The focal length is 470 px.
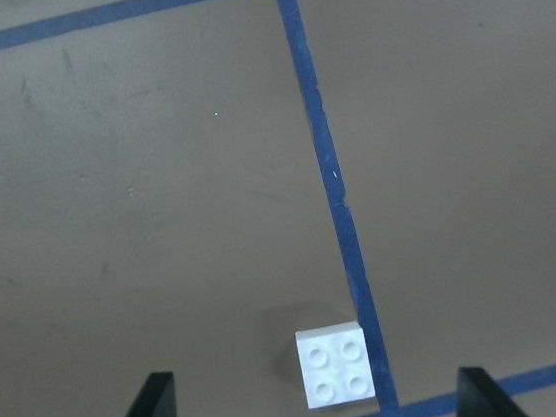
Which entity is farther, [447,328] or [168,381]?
[447,328]

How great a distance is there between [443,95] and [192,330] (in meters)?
0.177

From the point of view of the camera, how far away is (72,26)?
245mm

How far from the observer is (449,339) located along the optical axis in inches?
9.25

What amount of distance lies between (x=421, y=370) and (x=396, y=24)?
0.587ft

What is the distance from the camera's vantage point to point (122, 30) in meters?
0.245

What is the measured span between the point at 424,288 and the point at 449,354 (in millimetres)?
35

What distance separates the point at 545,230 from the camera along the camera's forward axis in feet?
0.780

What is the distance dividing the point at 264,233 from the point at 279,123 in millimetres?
58

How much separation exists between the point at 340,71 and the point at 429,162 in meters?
0.066

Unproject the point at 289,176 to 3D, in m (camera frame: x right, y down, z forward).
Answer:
(0.006, -0.017, 0.240)

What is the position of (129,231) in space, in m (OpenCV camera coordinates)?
(-0.076, 0.012, 0.239)

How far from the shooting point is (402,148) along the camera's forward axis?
0.241m

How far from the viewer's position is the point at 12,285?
23.7 cm

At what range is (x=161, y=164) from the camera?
24.1 centimetres

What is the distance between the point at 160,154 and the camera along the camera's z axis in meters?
0.241

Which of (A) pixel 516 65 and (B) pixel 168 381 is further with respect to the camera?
(A) pixel 516 65

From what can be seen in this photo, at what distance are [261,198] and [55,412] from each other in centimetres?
15.0

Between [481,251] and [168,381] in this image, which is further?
[481,251]

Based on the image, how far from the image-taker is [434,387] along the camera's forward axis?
0.234 metres

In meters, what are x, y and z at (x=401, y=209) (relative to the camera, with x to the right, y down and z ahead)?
(0.063, 0.001, 0.239)
